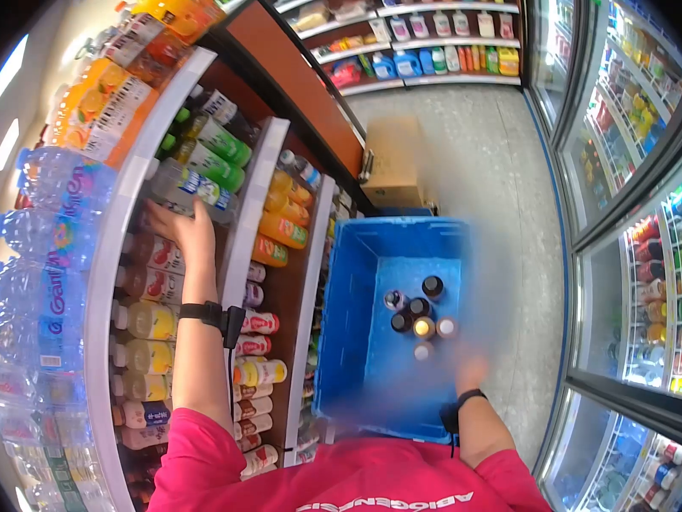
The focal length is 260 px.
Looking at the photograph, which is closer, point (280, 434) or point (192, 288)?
point (192, 288)

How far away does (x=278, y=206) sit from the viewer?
705 millimetres

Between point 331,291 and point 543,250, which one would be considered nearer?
point 331,291

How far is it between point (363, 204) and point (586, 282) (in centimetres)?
114.2

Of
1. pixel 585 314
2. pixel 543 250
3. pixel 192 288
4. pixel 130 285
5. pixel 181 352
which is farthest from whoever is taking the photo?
pixel 543 250

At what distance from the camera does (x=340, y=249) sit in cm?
78.3

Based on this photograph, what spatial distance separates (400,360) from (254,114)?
932 mm

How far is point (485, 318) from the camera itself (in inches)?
45.29

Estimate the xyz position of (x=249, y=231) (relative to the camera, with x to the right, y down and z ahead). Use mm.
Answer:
(-190, -54, 523)

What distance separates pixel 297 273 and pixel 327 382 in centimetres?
34.9

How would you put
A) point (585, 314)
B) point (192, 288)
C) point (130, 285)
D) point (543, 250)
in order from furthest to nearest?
point (543, 250) → point (585, 314) → point (130, 285) → point (192, 288)

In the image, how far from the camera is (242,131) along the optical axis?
1.770 feet

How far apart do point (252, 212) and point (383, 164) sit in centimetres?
61.4

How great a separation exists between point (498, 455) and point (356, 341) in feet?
2.18

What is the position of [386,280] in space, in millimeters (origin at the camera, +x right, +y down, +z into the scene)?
(175, 92, 997)

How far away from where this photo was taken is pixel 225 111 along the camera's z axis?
1.539 feet

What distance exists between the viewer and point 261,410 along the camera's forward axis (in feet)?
2.18

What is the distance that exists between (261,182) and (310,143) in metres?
0.26

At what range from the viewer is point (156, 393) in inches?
14.28

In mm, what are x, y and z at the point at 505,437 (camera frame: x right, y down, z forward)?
(251, 268, 267)

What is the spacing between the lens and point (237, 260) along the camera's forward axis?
1.663 ft

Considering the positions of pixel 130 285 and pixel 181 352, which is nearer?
pixel 181 352

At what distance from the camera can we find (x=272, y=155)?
21.86 inches
